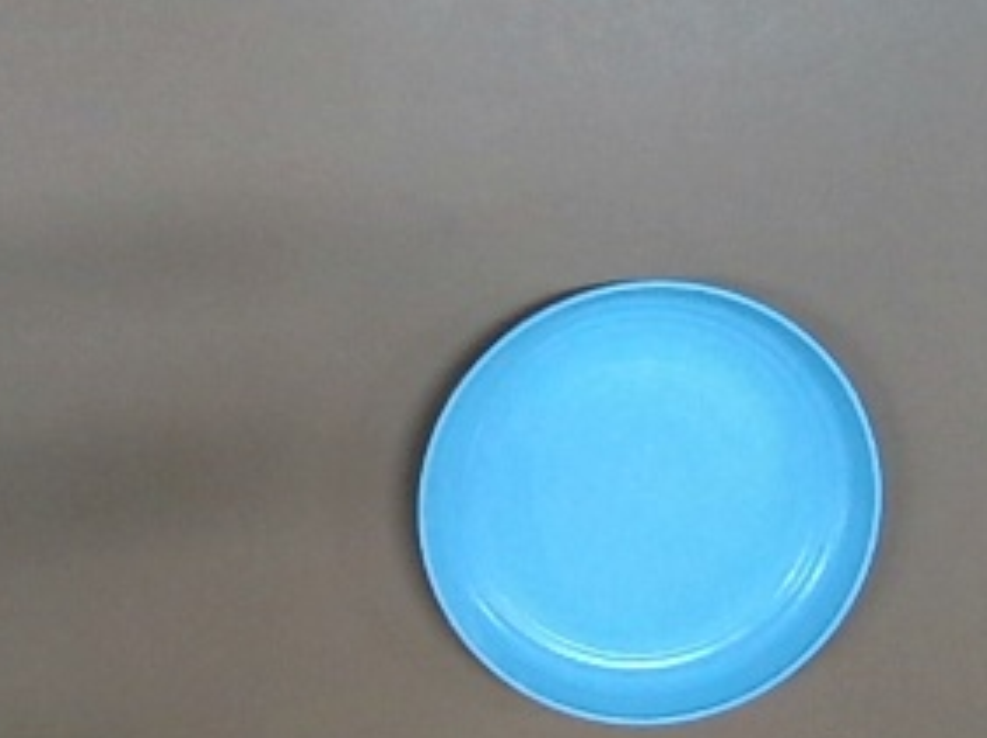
the blue plate width, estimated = 7.7 inches
lens-to-blue plate distance = 23.3 inches
